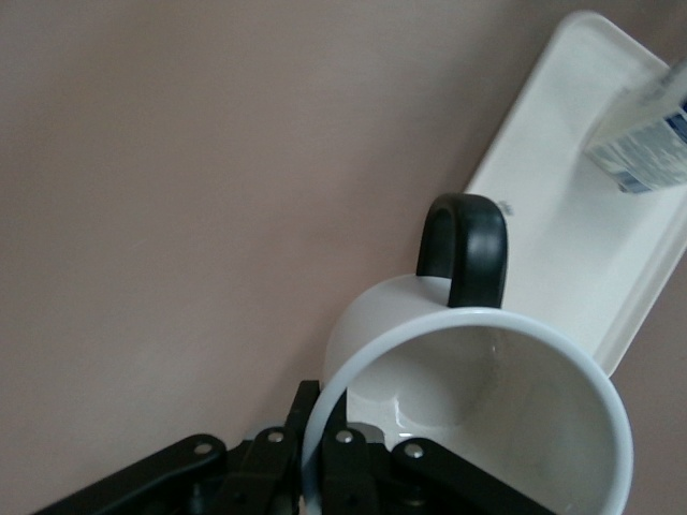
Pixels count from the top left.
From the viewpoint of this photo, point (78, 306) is 13.6 inches away.
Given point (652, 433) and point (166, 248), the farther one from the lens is point (652, 433).
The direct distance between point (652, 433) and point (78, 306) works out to 22.1 inches.
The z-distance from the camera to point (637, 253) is 15.9 inches.
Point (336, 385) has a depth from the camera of 4.4 inches.
